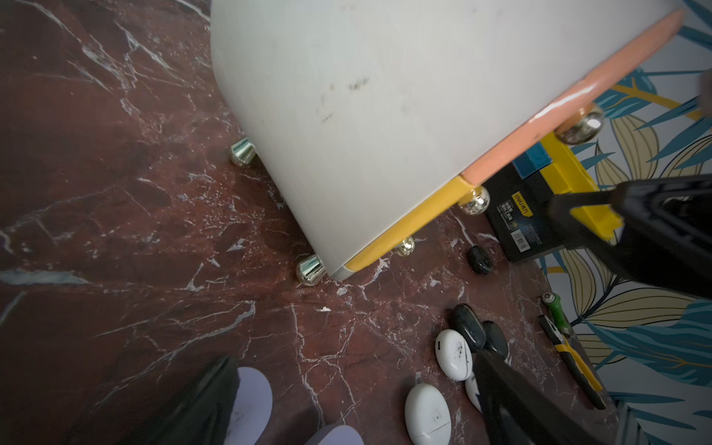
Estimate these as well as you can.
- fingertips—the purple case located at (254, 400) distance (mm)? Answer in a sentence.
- The separation between the fingertips and the purple case located at (254, 400) measures 95 mm.
